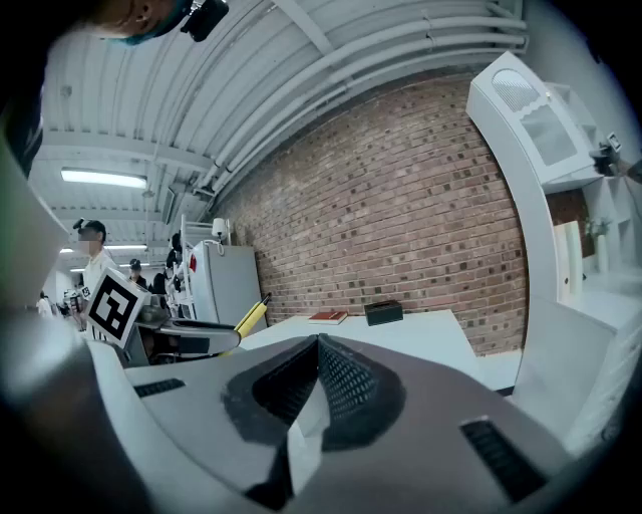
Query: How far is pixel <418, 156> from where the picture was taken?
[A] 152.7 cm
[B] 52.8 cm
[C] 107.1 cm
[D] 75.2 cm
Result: D
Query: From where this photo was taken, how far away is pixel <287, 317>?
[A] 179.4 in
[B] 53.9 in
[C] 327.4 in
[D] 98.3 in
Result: B
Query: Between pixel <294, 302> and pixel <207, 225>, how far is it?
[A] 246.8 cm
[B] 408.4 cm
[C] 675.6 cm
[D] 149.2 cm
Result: D
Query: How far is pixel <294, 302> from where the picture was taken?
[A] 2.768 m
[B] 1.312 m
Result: B
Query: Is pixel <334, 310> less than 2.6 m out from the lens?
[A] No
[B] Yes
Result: B
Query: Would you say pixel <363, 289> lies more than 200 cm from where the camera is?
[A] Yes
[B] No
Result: B
